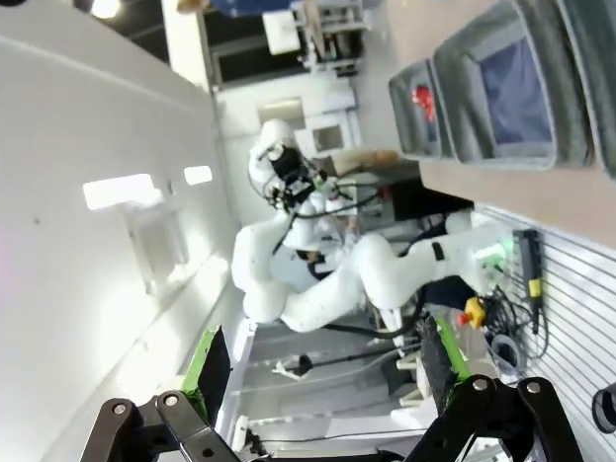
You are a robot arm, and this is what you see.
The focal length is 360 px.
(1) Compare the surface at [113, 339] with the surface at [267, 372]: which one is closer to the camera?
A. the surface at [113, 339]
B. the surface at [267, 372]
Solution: A
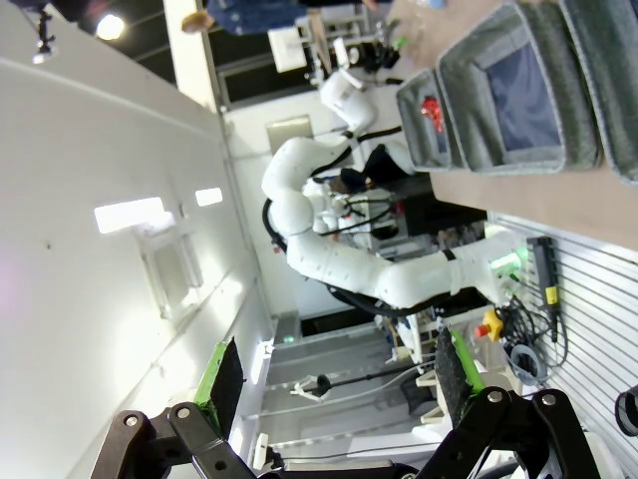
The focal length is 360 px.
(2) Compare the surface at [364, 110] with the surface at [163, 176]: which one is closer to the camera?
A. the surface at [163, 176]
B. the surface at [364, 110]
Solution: B
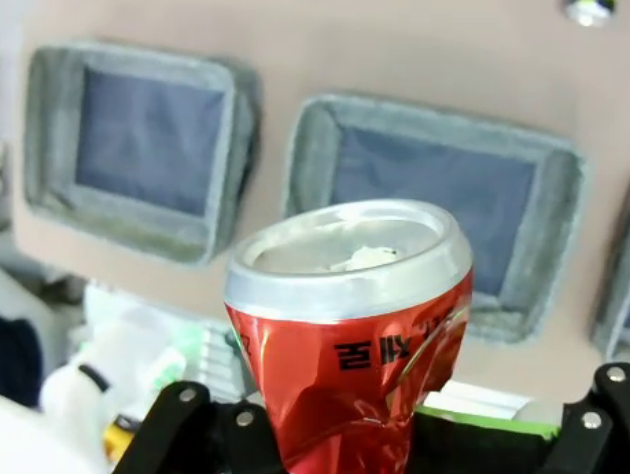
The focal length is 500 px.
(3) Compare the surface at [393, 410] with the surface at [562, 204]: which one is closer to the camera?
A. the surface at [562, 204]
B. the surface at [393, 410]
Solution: B
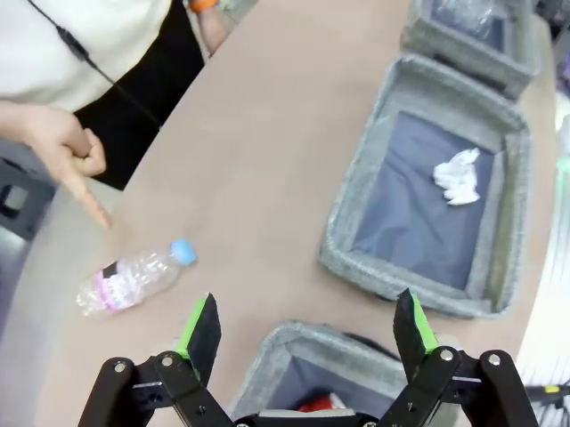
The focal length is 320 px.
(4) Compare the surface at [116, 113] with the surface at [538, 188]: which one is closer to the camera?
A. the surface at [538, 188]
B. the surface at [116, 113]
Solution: A
